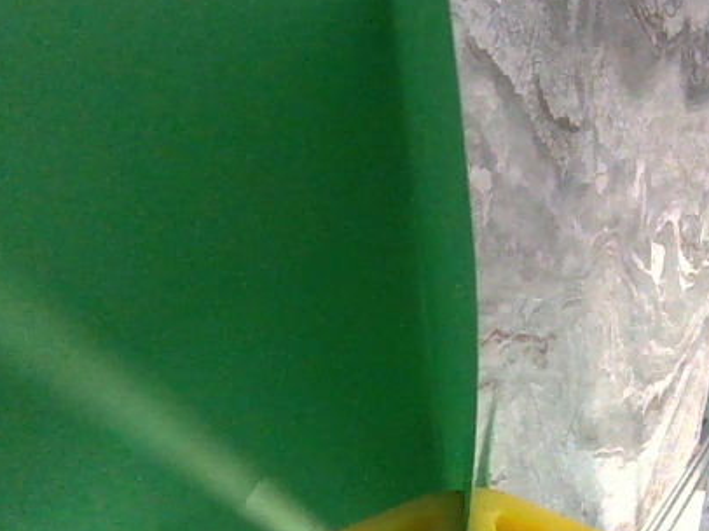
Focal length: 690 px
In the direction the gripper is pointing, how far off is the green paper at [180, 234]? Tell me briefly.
Estimated 1.1 in.

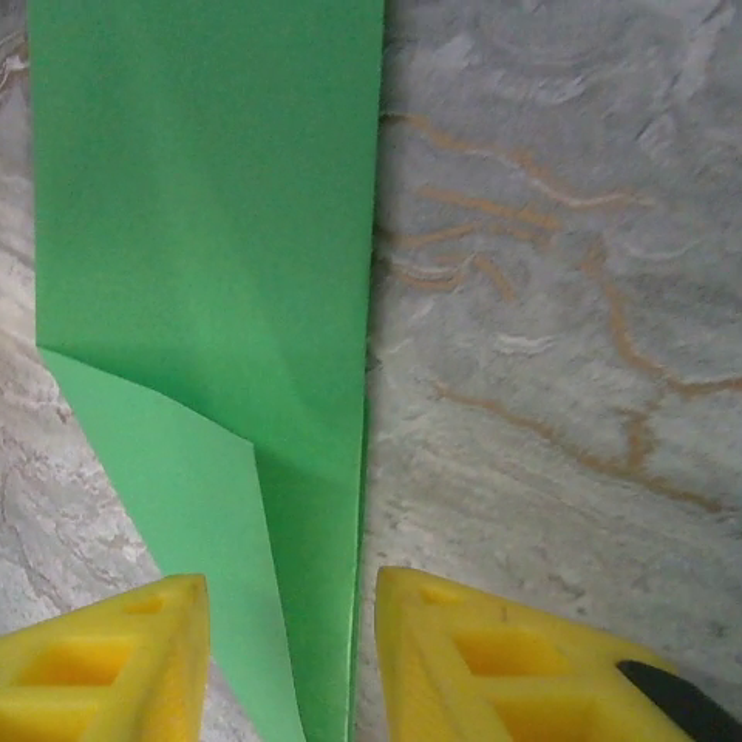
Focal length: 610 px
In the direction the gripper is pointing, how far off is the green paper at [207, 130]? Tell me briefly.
Estimated 2.3 in.

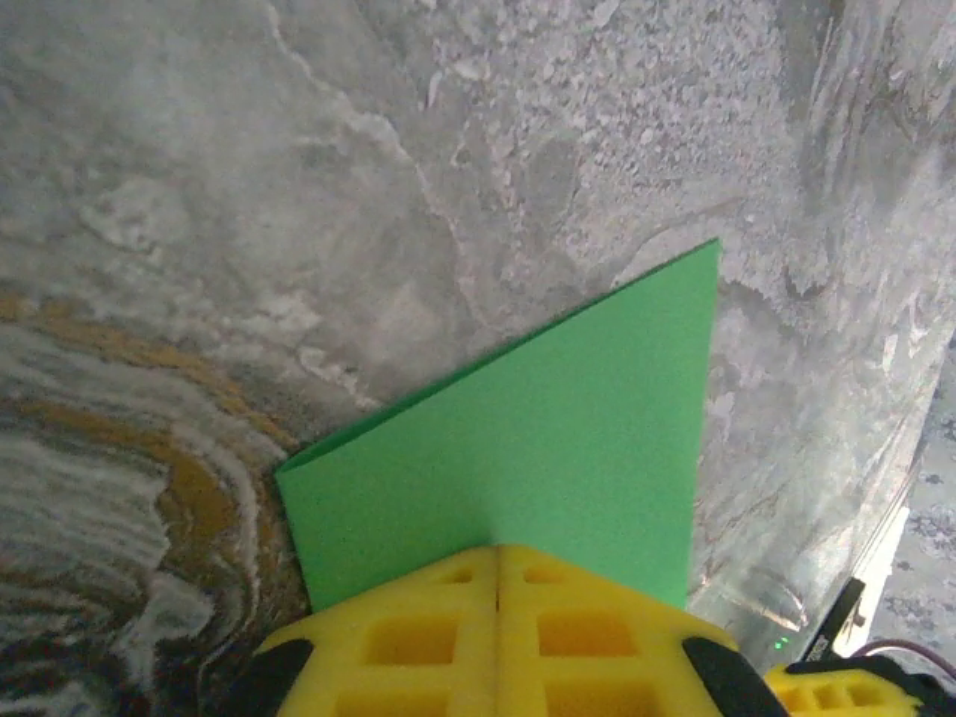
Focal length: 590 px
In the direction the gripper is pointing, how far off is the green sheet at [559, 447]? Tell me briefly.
Estimated 0.5 in.

